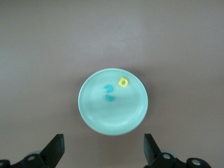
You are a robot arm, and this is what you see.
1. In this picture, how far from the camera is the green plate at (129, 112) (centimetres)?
Looks like 40.3 cm.
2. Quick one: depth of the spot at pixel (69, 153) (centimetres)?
Roughly 44.0 cm from the viewpoint.
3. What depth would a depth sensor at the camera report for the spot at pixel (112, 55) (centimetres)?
Roughly 37.9 cm.
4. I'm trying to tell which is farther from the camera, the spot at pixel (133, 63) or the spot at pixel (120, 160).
The spot at pixel (120, 160) is further.
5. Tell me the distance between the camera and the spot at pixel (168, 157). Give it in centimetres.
About 10.1 cm.
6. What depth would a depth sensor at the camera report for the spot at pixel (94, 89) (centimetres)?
Maybe 38.9 cm.
